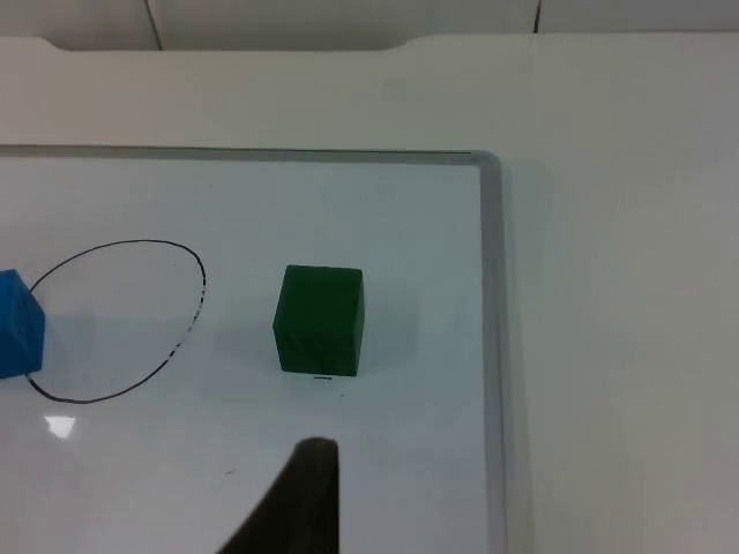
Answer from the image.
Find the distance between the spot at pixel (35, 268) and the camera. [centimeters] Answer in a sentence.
The camera sees the spot at pixel (35, 268) at a depth of 52.3 centimeters.
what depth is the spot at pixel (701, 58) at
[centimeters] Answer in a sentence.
In this image, the depth of the spot at pixel (701, 58) is roughly 66.0 centimeters.
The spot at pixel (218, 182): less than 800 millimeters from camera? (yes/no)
yes
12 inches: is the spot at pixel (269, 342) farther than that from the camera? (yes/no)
yes
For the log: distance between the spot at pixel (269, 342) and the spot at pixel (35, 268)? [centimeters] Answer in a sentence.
The spot at pixel (269, 342) and the spot at pixel (35, 268) are 19.5 centimeters apart.
